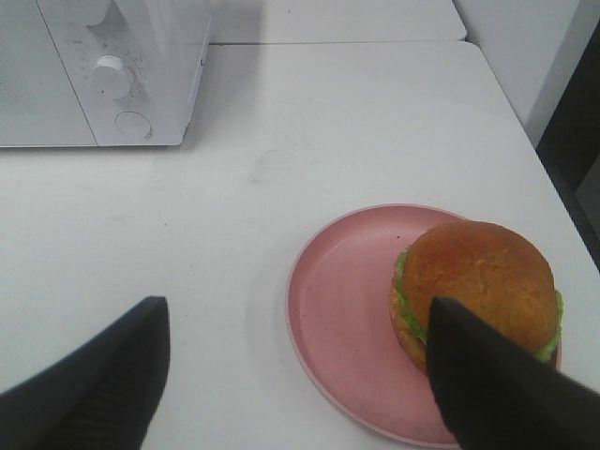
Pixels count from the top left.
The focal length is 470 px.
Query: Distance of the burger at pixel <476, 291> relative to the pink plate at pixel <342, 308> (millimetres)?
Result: My estimate is 127mm.
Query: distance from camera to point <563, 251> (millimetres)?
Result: Looks like 439mm.
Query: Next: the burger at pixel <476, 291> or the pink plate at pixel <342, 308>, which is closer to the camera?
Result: The burger is closer.
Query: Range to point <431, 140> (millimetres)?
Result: Point <431, 140> sits about 550mm away.
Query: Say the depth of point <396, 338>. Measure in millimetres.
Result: That's 372mm.
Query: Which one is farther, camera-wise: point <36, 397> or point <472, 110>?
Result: Point <472, 110> is further away.
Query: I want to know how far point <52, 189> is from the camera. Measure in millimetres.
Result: About 500mm from the camera.
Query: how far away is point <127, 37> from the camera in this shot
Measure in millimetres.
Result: It's roughly 425mm from the lens.
